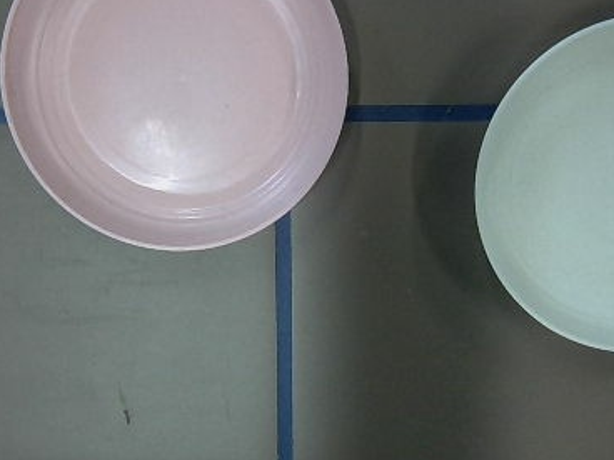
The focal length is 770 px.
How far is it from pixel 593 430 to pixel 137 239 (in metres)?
0.319

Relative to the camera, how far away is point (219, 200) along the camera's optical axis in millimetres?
478

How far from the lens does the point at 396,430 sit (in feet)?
1.671

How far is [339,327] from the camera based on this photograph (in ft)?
1.635

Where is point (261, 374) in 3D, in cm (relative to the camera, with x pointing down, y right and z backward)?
(9.4, -3.0, -50.4)

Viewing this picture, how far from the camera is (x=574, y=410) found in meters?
0.505

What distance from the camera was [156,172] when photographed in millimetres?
478

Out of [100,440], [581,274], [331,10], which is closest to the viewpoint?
[331,10]

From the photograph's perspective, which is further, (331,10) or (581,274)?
(581,274)

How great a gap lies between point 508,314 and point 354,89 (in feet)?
0.569

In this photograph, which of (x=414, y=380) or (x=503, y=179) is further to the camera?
(x=414, y=380)

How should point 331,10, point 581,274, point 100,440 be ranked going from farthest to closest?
point 100,440, point 581,274, point 331,10

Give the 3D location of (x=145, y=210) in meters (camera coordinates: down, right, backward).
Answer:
(-0.012, -0.099, -0.477)

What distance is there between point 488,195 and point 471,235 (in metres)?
0.034

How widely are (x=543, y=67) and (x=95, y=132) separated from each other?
26.8 centimetres

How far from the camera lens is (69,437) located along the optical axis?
0.513 meters

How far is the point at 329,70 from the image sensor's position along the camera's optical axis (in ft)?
1.497

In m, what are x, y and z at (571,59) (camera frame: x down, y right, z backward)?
(-0.099, 0.153, -0.446)

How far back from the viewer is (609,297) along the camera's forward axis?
0.483 metres

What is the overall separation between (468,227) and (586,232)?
7.2cm

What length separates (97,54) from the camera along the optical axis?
466 mm

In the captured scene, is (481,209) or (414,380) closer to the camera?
(481,209)

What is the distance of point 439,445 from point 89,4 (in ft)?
1.164
